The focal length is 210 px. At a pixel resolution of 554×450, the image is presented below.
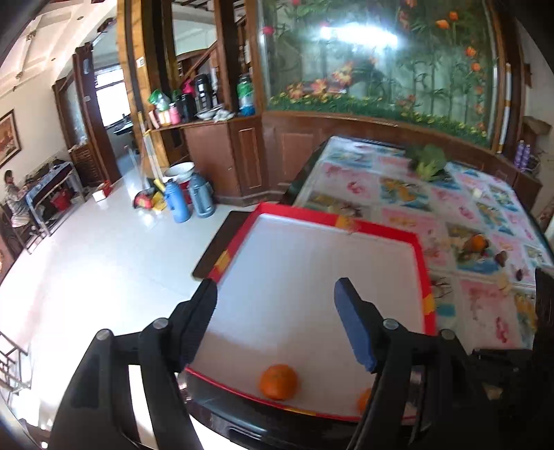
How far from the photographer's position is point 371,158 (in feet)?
1.834

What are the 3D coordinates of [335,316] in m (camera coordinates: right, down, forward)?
(0.067, 0.096, 0.213)

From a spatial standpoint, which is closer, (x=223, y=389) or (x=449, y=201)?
(x=223, y=389)

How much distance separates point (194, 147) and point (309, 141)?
0.872 meters

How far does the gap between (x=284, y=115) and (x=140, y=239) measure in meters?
1.475

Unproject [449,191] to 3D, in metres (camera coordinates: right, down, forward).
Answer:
(0.459, -0.097, 0.413)

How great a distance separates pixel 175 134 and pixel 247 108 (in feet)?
2.916

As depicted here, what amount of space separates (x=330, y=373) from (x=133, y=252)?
5.566ft

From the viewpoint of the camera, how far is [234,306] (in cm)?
22.8

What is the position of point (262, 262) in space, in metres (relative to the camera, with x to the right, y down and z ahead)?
(-0.016, 0.045, 0.276)

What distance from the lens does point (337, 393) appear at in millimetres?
147

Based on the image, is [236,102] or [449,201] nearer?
[449,201]

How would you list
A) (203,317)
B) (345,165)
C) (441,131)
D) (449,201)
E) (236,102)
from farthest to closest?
(236,102), (441,131), (345,165), (449,201), (203,317)

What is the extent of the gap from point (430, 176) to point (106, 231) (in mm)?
2422

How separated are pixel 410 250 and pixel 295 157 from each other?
1305 millimetres

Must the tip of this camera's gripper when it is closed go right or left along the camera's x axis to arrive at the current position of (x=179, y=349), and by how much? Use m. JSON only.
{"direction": "left", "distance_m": 0.034}

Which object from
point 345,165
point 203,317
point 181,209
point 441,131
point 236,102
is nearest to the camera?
point 203,317

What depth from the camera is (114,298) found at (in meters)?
1.076

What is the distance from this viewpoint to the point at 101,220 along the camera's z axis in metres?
1.813

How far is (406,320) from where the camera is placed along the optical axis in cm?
19.7

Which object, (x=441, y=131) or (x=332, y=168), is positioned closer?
(x=332, y=168)

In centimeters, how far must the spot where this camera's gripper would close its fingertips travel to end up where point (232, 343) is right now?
11.4

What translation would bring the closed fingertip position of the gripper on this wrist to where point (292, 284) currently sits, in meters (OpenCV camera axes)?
(0.022, 0.032, 0.119)

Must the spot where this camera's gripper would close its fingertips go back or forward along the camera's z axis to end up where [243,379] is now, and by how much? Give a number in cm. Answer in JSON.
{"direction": "forward", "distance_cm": 3.4}

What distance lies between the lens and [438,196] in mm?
394

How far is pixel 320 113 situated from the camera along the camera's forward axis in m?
1.203

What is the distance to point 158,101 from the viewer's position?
4.356ft
